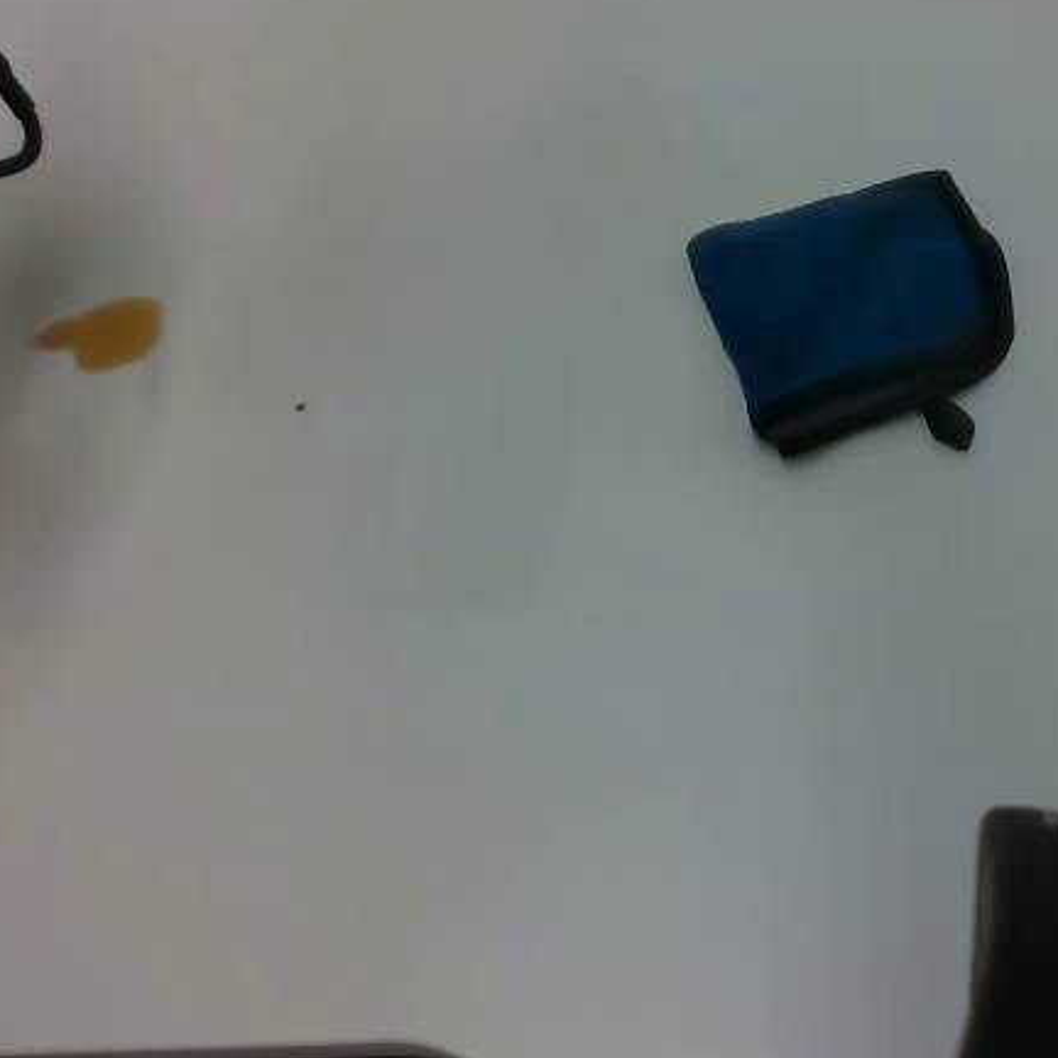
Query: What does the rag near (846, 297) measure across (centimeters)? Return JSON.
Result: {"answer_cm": 11.3}
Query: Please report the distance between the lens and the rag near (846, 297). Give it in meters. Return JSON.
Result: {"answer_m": 0.574}
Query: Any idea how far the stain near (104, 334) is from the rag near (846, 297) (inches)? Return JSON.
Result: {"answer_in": 11.8}
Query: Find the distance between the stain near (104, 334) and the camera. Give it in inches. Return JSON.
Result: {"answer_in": 23.8}
